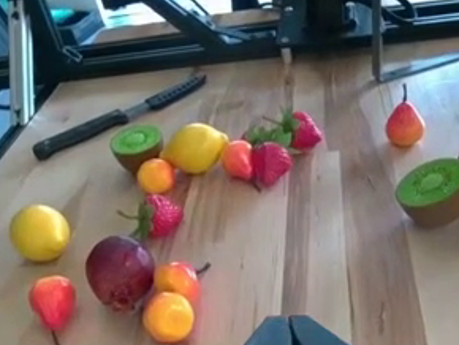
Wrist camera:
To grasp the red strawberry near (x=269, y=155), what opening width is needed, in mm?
33 millimeters.
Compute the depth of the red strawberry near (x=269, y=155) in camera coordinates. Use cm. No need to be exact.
43 centimeters.
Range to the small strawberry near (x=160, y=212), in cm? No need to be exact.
40 centimeters.
